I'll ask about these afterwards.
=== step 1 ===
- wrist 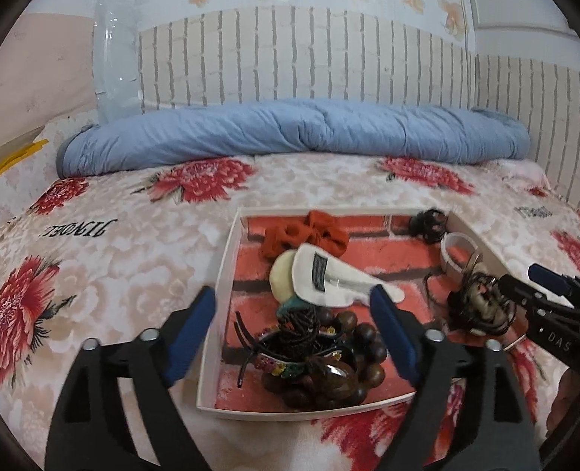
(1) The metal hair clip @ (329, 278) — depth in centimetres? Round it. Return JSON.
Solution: {"value_cm": 20}
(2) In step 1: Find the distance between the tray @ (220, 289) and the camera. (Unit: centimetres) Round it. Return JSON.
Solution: {"value_cm": 19}
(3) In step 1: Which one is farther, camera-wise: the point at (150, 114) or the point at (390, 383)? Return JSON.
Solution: {"value": "point at (150, 114)"}
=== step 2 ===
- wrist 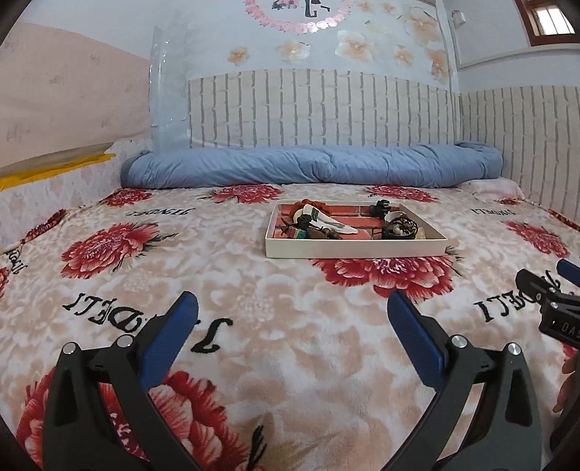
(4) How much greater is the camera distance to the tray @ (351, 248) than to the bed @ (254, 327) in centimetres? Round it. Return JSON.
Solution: {"value_cm": 13}
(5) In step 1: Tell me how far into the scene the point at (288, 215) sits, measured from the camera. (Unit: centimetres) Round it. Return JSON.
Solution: {"value_cm": 29}
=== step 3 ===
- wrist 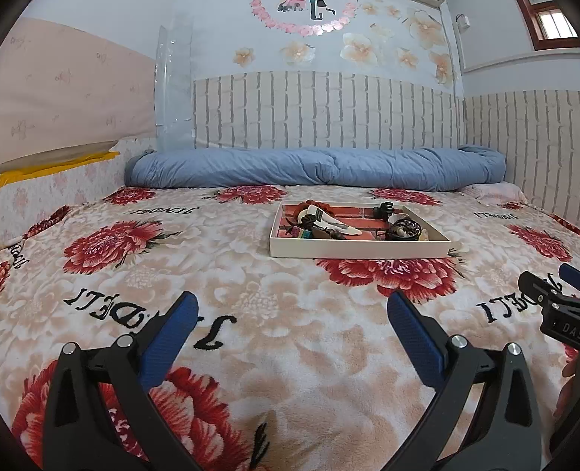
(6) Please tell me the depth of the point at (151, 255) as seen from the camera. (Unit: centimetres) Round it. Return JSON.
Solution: {"value_cm": 36}
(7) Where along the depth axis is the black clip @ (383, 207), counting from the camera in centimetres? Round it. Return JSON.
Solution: {"value_cm": 53}
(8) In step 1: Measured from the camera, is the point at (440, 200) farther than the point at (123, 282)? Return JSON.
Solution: {"value": true}
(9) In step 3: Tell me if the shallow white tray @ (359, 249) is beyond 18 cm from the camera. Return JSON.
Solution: {"value": true}
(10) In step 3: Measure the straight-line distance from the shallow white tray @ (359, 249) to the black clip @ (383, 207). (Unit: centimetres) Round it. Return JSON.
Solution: {"value_cm": 22}
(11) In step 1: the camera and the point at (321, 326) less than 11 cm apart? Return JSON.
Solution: {"value": false}
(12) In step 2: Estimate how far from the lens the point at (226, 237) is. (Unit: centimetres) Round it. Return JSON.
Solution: {"value_cm": 44}
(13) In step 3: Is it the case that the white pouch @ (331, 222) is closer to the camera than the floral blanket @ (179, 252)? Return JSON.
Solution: {"value": false}
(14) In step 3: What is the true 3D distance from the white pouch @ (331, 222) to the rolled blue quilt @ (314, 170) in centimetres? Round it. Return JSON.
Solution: {"value_cm": 51}
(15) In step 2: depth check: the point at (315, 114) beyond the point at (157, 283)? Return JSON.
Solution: {"value": true}
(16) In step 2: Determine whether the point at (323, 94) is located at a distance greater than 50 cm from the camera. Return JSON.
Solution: {"value": true}
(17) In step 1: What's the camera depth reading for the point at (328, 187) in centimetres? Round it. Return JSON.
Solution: {"value_cm": 43}
